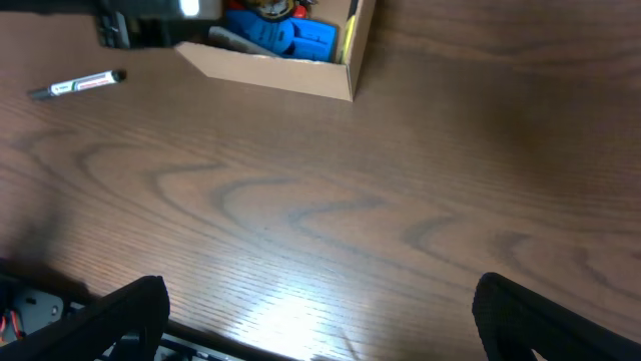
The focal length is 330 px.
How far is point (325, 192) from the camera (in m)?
0.382
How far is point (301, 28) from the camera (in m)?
0.382
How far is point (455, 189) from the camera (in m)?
0.362
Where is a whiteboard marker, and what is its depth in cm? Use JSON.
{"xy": [112, 76], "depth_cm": 42.2}
